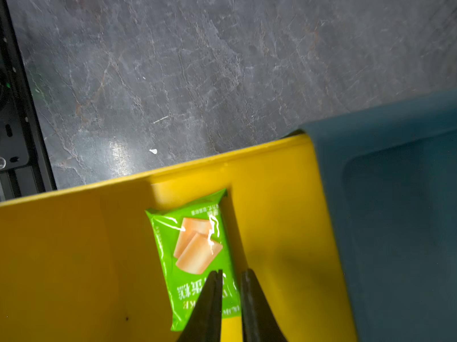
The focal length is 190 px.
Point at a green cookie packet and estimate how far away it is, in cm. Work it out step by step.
Location: (188, 228)
Endpoints: (162, 268), (230, 254)
Apparent size = √((230 − 162)² + (268 − 254)²) = 69 px
Actual size ≈ 4.1 cm
Distance = focal length × actual size ÷ apparent size = 190 × 4.1 ÷ 69 = 11.3 cm
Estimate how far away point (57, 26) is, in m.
0.261
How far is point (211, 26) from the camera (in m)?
0.281
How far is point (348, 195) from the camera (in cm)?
6.4
